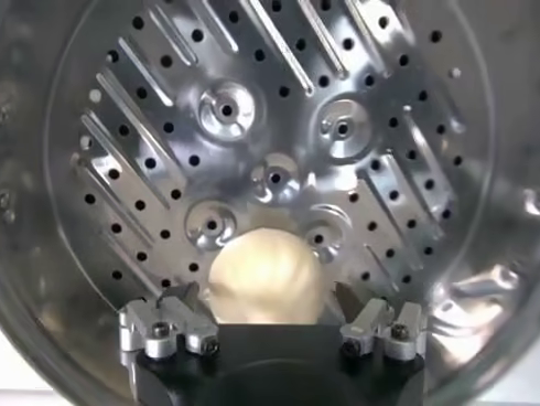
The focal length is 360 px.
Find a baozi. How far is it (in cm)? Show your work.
Pixel: (263, 276)
Edges: (208, 276), (322, 276)
Apparent size = 322 - 208 = 114 px
Real size ~ 7.4 cm
Distance from the camera = focal length * real size / apparent size = 360 * 7.4 / 114 = 23.4 cm
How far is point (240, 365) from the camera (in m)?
0.138
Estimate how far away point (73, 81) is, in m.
0.206
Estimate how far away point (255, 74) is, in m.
0.214
